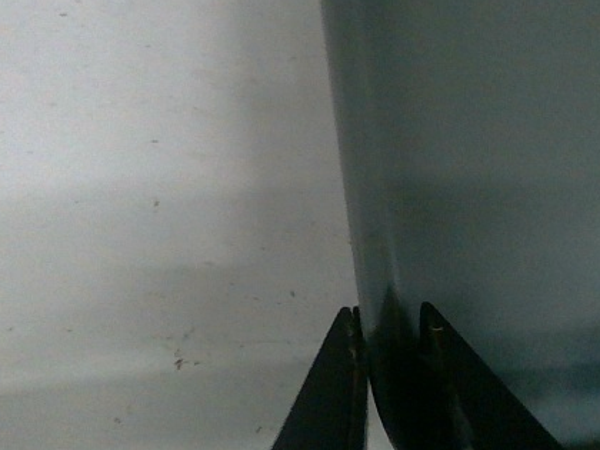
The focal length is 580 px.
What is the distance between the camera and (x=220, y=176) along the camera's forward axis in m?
0.125

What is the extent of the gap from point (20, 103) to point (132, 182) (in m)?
0.030

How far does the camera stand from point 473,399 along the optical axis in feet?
0.246

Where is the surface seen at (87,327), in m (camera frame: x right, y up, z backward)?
(-0.042, -0.020, -0.117)

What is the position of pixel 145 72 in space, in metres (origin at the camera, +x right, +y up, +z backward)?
(-0.034, 0.034, -0.129)

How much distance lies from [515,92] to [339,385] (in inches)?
2.99

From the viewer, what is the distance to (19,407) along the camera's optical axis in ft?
0.375

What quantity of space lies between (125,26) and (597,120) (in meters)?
0.107

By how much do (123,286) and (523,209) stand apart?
8.2 cm

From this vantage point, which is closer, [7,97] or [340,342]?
[340,342]

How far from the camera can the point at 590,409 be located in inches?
4.32

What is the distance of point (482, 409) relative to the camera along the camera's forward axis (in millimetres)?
74

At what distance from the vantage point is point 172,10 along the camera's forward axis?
0.437 feet

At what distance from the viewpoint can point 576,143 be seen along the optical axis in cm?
11.7

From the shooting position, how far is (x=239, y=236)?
0.122 metres

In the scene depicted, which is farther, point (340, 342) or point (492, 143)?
point (492, 143)

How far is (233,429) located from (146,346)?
24 mm

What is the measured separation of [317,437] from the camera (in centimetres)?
7.0

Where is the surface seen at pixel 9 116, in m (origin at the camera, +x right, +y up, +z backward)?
(-0.062, 0.023, -0.125)

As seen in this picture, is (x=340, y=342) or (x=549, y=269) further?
(x=549, y=269)

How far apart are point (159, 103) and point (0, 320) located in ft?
0.179
